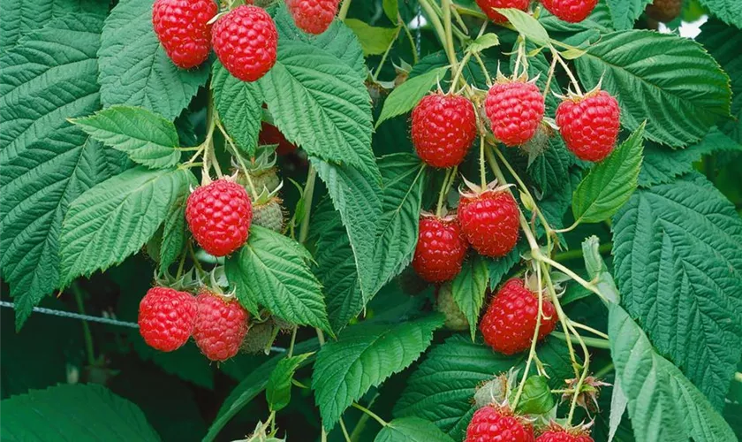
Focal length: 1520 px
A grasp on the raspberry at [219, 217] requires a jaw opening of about 21 millimeters.
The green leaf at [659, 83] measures 38 millimeters across.
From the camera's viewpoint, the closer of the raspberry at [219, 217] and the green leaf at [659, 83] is the raspberry.
